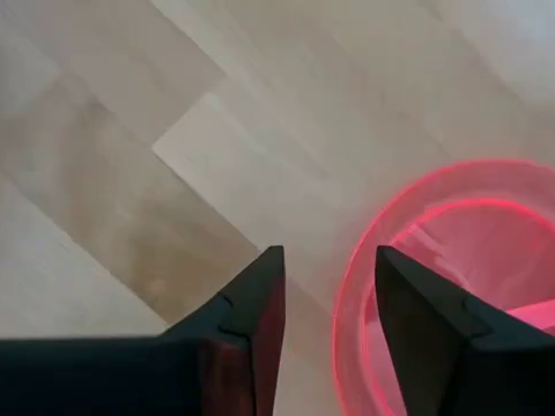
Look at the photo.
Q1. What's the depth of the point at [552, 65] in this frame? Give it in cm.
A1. roughly 19.6 centimeters

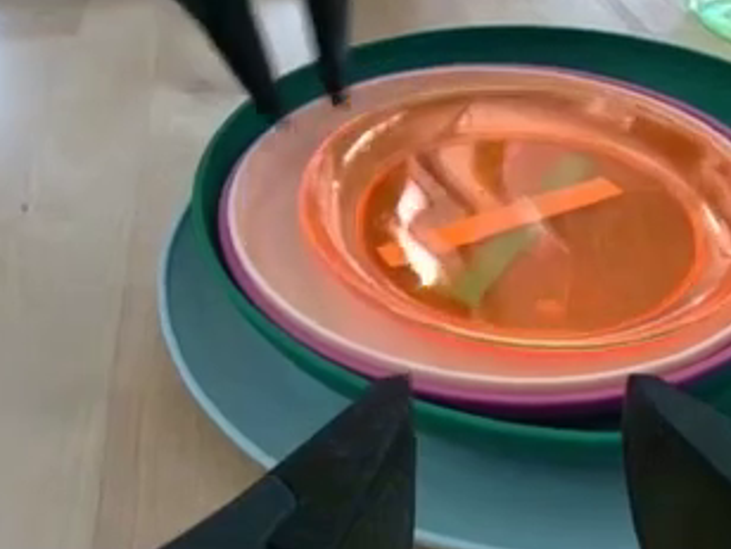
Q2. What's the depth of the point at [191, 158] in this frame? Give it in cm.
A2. roughly 36.6 centimeters

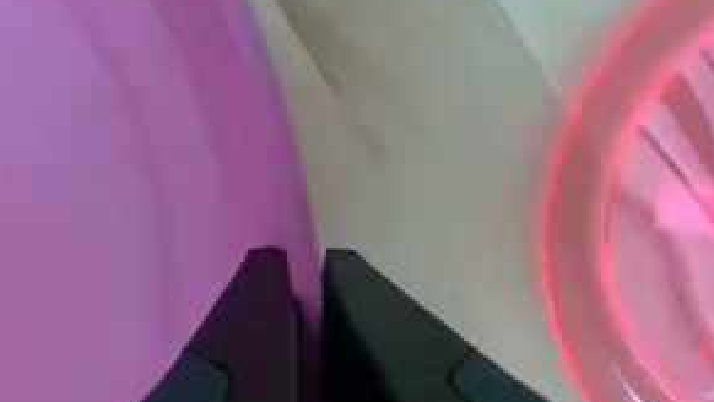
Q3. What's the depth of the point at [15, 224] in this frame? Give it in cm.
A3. roughly 13.0 centimeters

